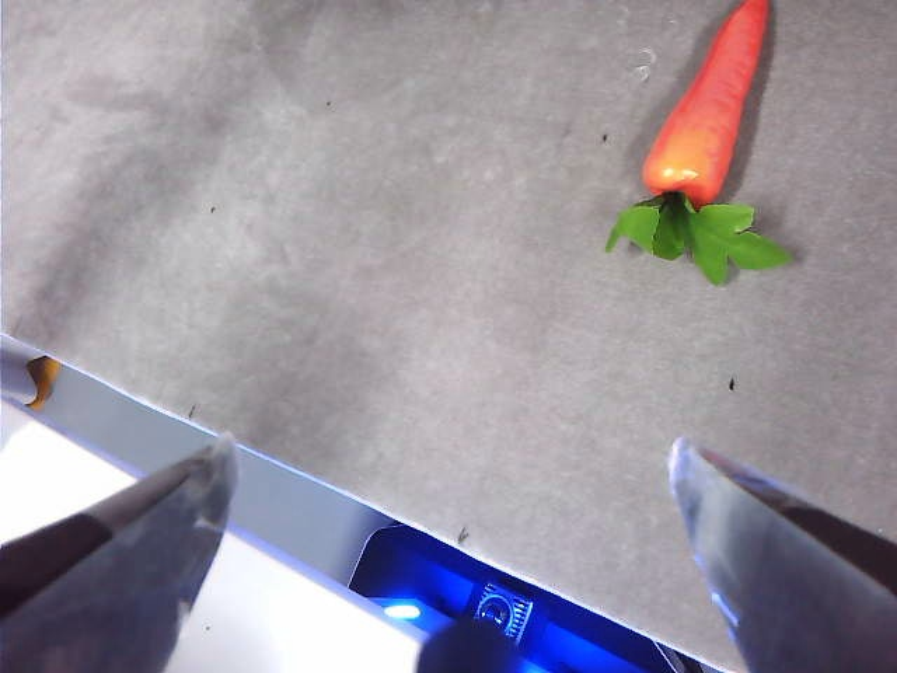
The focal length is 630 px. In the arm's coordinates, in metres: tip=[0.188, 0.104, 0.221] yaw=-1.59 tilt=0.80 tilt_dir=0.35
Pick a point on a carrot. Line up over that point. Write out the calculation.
Carrot: pixel (708, 112)
Spot straight below the gripper: (600, 530)
Offset right in the image ≈ 0.075 m
Offset up in the image ≈ 0.204 m
Image right, in the arm's axes = (cos(yaw), sin(yaw)) = (cos(-1.59), sin(-1.59)) = (-0.019, -1.000)
Image up, in the arm's axes = (-sin(yaw), cos(yaw)) = (1.000, -0.019)
Move = offset right × image right + offset up × image up = 0.075 × (-0.019, -1.000) + 0.204 × (1.000, -0.019) = (0.203, -0.079) m
Goal = tip + move = (0.188, 0.104) + (0.203, -0.079) = (0.391, 0.025) m
Length of the move = √(0.203² + (-0.079)²) = 0.218 m
Lined up before moving (within 0.02 m)? 0.218 ≥ 0.02, so no
